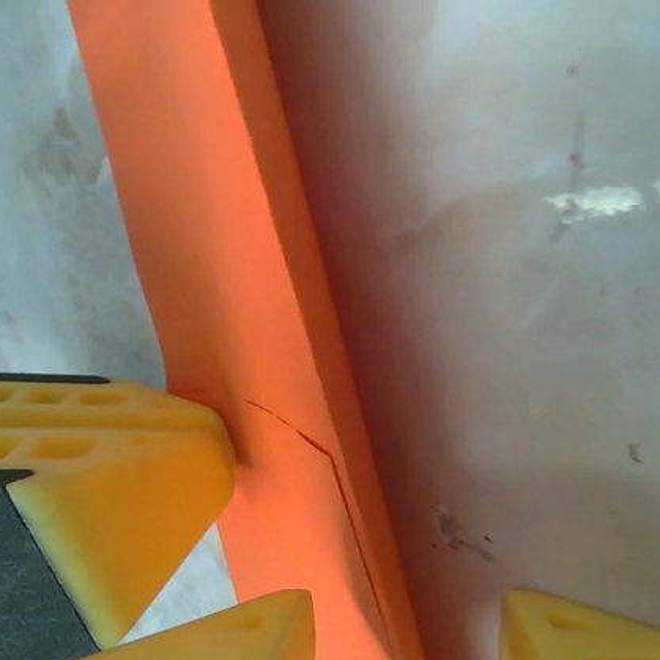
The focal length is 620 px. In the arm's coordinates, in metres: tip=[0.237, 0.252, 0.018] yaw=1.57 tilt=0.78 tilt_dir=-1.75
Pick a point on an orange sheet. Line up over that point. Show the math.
Orange sheet: at (189, 109)
Going straight down, the gripper lands at: (454, 587)
Offset right in the picture ~ -0.050 m
Offset up in the picture ~ 0.075 m
Picture right, in the arm's axes = (cos(yaw), sin(yaw)) = (cos(1.57), sin(1.57)) = (0.001, 1.000)
Picture up, in the arm's axes = (-sin(yaw), cos(yaw)) = (-1.000, 0.001)
Move = offset right * picture right + offset up * picture up = -0.050 * (0.001, 1.000) + 0.075 * (-1.000, 0.001) = (-0.075, -0.050) m
Target = tip + move = (0.237, 0.252) + (-0.075, -0.050) = (0.162, 0.202) m
Distance to move = sqrt((-0.075)**2 + (-0.050)**2) = 0.090 m
Lined up already (within 0.02 m)? 0.090 >= 0.02, so no
